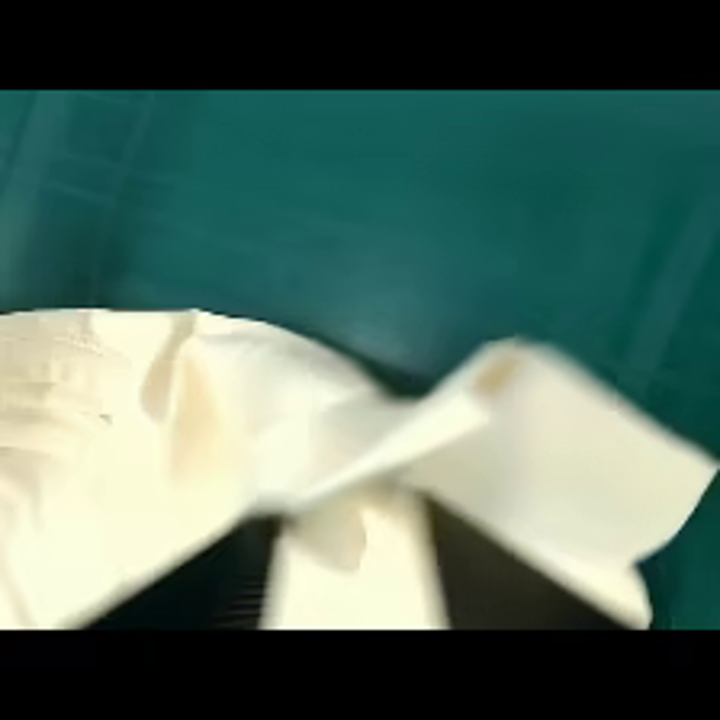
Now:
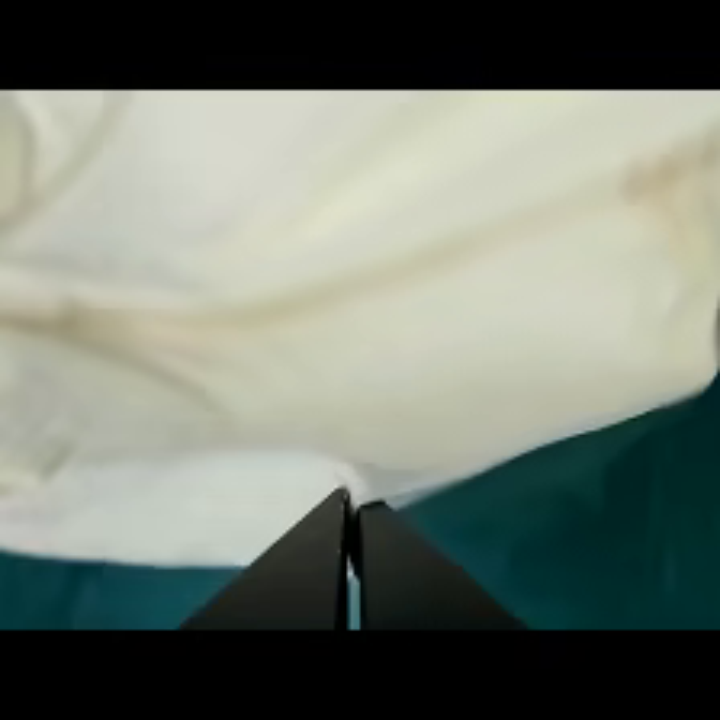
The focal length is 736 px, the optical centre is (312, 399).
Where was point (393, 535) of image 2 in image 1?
on the gripper
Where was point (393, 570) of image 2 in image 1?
on the gripper
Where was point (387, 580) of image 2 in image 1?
on the gripper
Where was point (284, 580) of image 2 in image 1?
on the gripper
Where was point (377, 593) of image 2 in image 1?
on the gripper
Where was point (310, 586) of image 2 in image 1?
on the gripper
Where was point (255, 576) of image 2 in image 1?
on the gripper
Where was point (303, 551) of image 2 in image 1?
on the gripper
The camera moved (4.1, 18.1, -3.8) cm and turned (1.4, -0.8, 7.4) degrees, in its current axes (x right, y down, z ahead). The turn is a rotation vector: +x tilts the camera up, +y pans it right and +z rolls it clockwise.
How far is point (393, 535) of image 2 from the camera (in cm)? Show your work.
Match in image 1: it moves with the camera, so can't triangulate
Depth by eye ~ 14.2 cm
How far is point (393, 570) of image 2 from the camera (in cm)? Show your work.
Match in image 1: it moves with the camera, so can't triangulate
Depth by eye ~ 12.6 cm
